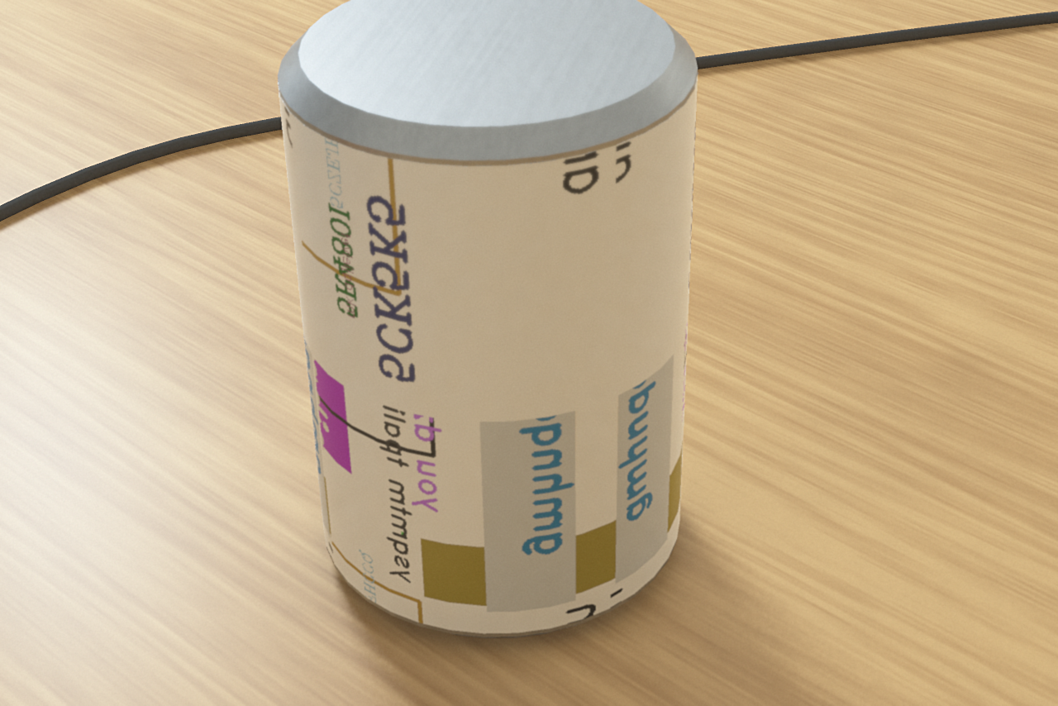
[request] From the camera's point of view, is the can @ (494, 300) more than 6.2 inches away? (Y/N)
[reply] Y.
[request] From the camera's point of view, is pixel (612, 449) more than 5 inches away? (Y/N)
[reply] Y.
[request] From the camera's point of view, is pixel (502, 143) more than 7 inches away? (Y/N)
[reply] Y.
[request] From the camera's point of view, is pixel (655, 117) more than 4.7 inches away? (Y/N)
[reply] Y.
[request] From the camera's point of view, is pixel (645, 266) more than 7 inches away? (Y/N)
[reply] Y.
